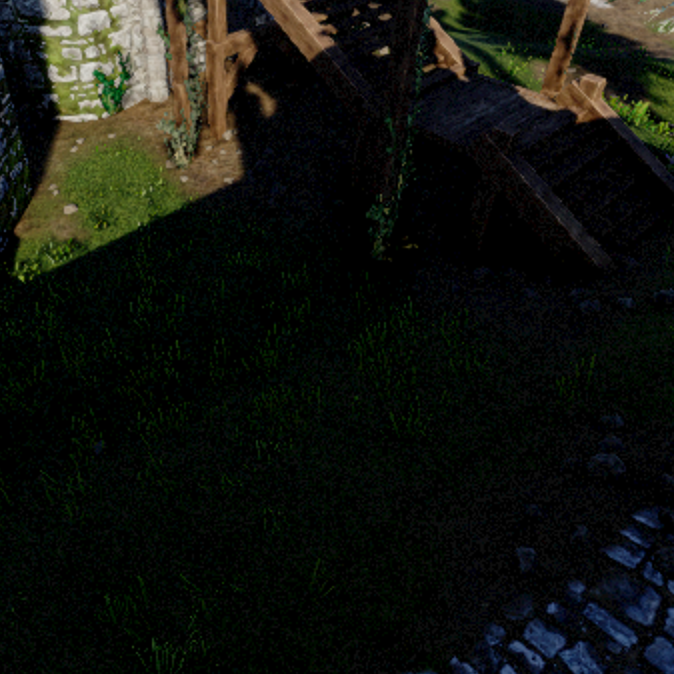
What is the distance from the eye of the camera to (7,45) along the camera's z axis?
1524cm

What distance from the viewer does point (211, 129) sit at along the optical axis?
1648 cm

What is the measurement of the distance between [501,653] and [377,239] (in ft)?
25.2

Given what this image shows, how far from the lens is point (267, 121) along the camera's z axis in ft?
55.9

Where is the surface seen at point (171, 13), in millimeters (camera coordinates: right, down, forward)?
(-3682, -7216, 13230)

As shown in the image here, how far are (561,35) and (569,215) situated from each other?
513 centimetres

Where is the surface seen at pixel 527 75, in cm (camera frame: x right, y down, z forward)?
(486, -702, 1762)

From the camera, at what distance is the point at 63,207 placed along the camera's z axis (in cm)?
1396

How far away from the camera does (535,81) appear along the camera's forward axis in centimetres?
1731

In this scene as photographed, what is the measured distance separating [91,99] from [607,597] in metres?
16.5

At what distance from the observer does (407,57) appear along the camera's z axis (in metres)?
9.96

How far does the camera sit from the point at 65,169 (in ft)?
49.6

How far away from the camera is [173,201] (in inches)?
570

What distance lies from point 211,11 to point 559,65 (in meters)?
7.92

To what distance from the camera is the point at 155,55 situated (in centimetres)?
1674

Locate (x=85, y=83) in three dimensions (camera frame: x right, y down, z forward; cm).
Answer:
(-695, -705, 1621)

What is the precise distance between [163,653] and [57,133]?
14.9 meters
